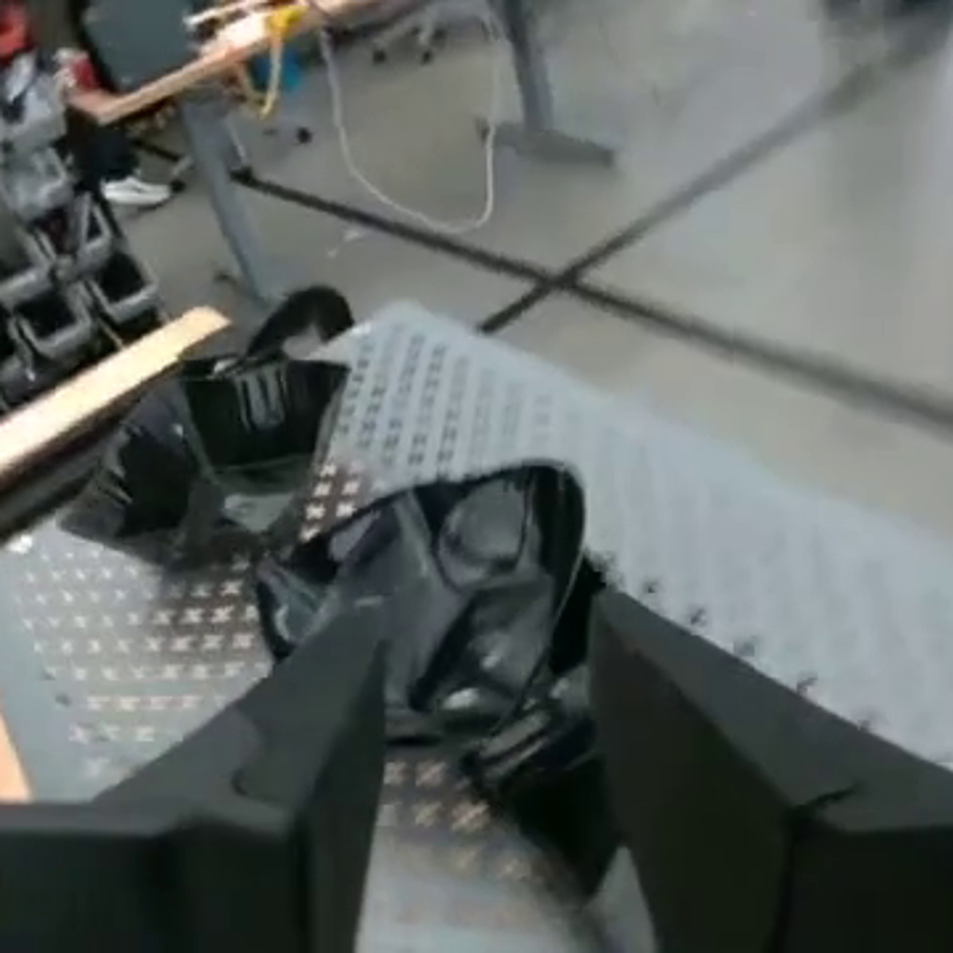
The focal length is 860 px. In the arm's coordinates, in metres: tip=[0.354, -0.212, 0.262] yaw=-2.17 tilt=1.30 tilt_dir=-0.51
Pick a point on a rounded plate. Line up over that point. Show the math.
Rounded plate: at (448, 607)
Going straight down, the gripper lands: below the image
Gap right in the image ≈ -0.023 m
Gap up in the image ≈ 0.089 m
Image right, in the arm's axes = (cos(yaw), sin(yaw)) = (cos(-2.17), sin(-2.17)) = (-0.564, -0.826)
Image up, in the arm's axes = (-sin(yaw), cos(yaw)) = (0.826, -0.564)
Move = gap right × image right + gap up × image up = -0.023 × (-0.564, -0.826) + 0.089 × (0.826, -0.564) = (0.086, -0.031) m
Target = tip + move = (0.354, -0.212) + (0.086, -0.031) = (0.440, -0.243) m
Length of the move = √(0.086² + (-0.031)²) = 0.091 m
Already lined up (within 0.02 m)? 0.091 ≥ 0.02, so no
